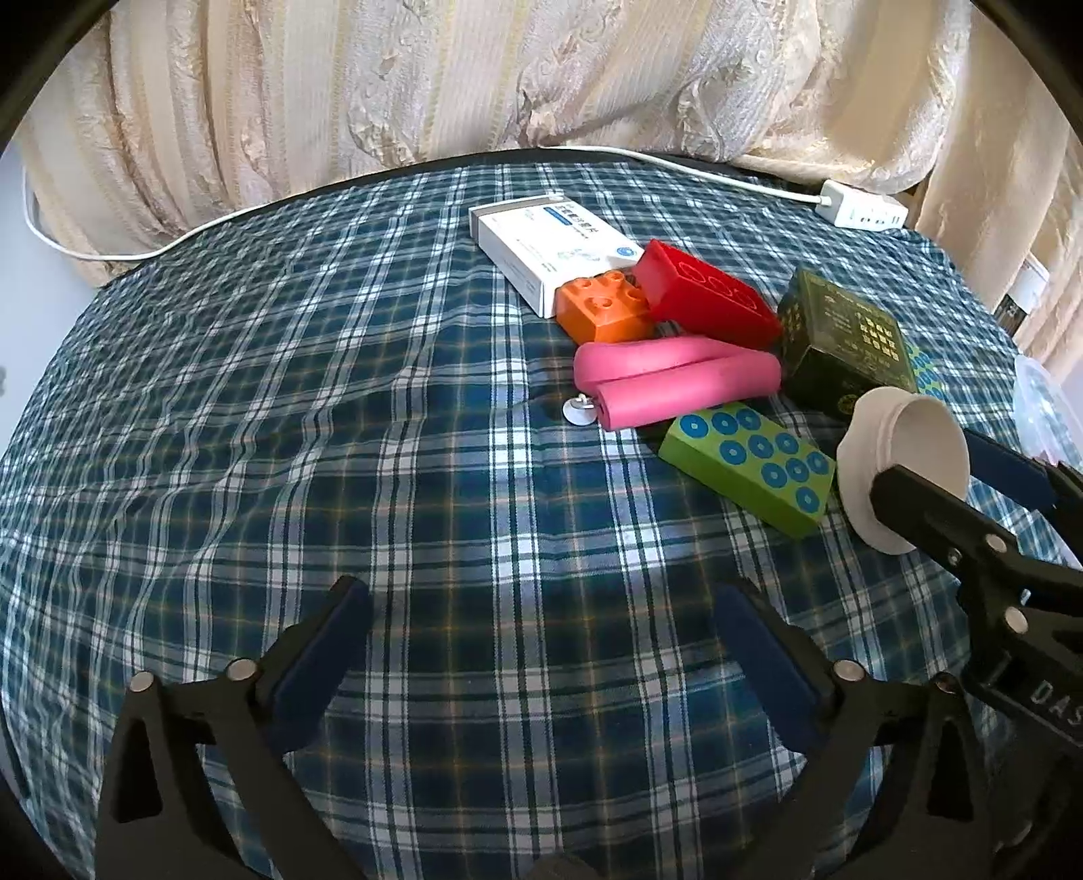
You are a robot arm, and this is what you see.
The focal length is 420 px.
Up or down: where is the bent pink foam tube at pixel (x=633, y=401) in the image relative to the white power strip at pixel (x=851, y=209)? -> down
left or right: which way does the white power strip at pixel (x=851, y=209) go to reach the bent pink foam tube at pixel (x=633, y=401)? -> left
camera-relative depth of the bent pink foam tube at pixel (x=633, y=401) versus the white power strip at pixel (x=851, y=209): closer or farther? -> closer
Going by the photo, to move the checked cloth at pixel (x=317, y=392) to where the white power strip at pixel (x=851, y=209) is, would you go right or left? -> right
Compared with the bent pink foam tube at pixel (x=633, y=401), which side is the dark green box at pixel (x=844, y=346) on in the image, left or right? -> right
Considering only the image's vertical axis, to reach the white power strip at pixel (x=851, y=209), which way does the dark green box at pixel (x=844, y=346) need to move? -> up
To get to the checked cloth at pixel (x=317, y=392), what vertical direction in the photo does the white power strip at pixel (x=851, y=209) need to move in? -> down
